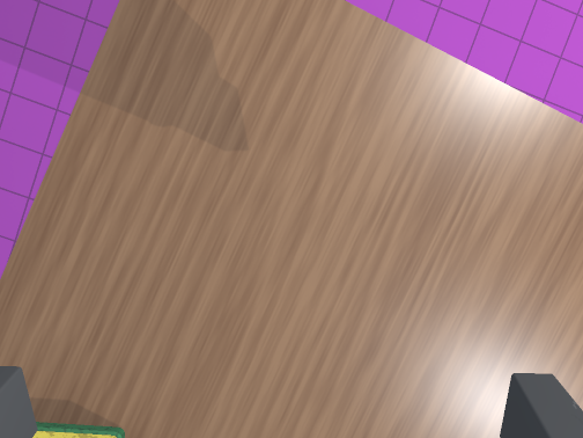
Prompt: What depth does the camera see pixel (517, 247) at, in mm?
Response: Pixel (517, 247) has a depth from the camera of 205 millimetres.

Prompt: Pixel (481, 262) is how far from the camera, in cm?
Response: The distance between the lens and pixel (481, 262) is 20.5 centimetres.

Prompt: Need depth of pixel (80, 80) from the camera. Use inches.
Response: Looking through the camera, pixel (80, 80) is about 7.8 inches away.

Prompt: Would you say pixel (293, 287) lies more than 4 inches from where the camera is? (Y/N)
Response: Y

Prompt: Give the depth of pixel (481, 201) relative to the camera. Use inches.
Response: Measured from the camera, pixel (481, 201) is 8.0 inches away.

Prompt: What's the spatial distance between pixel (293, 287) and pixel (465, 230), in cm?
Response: The segment joining pixel (293, 287) and pixel (465, 230) has a length of 7.6 centimetres.

